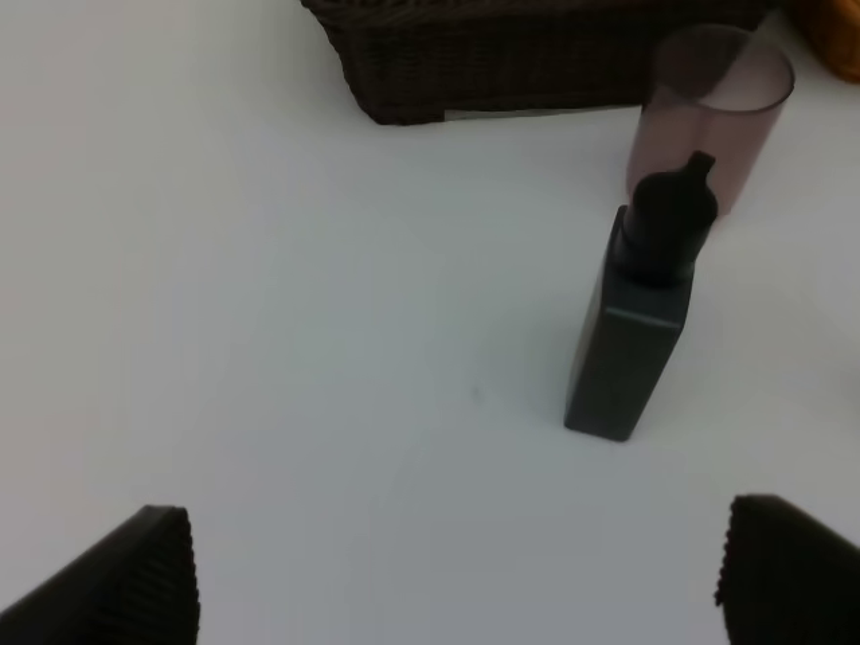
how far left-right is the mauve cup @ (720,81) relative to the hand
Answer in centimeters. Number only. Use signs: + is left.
-15.2
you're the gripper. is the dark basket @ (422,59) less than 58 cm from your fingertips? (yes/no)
yes
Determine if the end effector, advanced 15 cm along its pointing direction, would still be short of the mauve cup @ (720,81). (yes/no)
yes
